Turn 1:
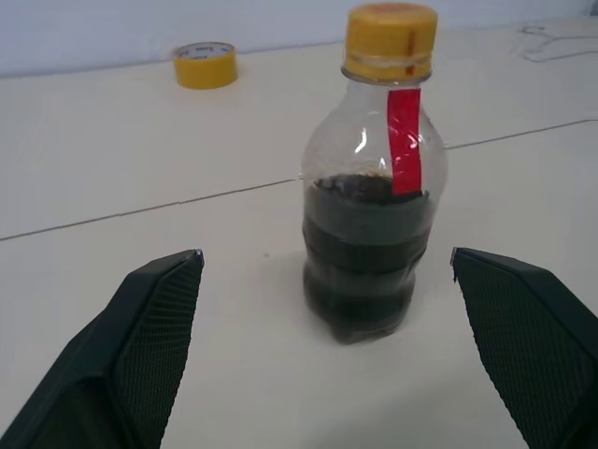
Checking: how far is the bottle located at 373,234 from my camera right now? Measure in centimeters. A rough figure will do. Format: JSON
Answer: {"result_cm": 16}
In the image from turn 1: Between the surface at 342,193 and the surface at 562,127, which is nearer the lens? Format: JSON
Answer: {"result": "surface at 342,193"}
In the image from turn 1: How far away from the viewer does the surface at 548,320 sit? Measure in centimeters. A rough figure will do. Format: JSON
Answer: {"result_cm": 7}
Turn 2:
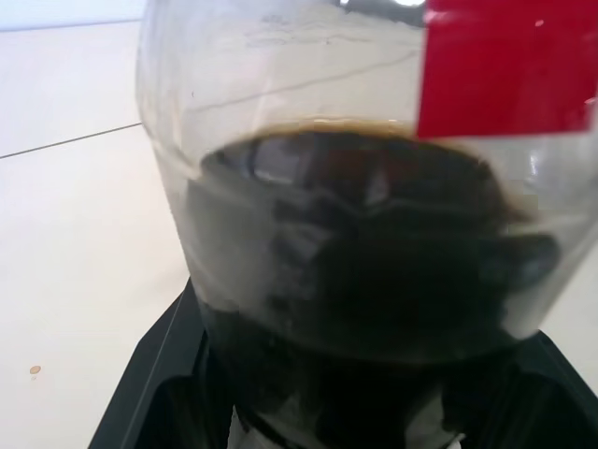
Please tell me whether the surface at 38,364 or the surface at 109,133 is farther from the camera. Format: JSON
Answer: {"result": "surface at 109,133"}
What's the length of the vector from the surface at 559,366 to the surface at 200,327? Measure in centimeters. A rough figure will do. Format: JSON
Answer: {"result_cm": 7}
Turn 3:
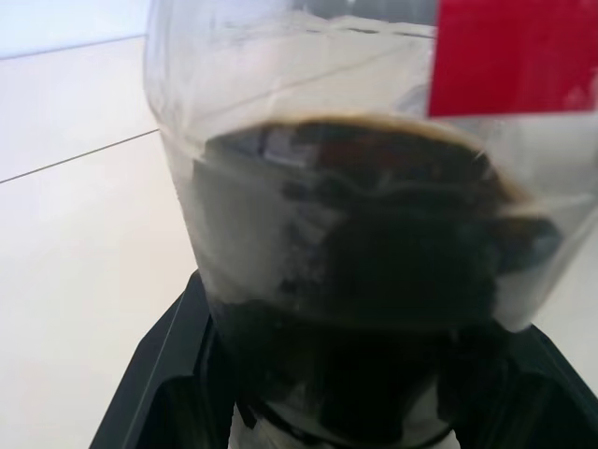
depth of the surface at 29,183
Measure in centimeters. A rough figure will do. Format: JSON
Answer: {"result_cm": 22}
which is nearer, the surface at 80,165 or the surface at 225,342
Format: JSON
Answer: {"result": "surface at 225,342"}
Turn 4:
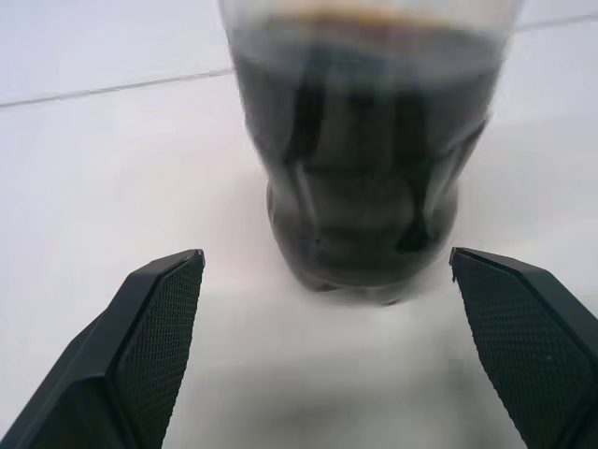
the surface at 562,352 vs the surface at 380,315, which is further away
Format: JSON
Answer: {"result": "surface at 380,315"}
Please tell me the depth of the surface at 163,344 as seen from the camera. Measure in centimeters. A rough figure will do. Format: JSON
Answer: {"result_cm": 7}
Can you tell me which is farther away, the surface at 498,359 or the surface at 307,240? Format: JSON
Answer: {"result": "surface at 307,240"}
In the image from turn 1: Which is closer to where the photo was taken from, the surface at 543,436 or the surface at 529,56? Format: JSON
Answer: {"result": "surface at 543,436"}
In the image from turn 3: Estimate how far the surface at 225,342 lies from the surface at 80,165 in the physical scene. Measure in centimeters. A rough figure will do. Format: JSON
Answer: {"result_cm": 23}
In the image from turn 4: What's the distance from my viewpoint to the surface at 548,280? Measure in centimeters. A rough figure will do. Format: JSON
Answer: {"result_cm": 7}
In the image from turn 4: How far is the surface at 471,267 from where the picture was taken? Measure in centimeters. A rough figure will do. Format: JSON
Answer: {"result_cm": 9}
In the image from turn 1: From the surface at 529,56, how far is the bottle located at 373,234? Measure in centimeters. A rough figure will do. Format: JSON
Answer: {"result_cm": 65}
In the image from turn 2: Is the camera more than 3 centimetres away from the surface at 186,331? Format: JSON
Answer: {"result": true}
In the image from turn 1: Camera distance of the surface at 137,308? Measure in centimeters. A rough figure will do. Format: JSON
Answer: {"result_cm": 7}
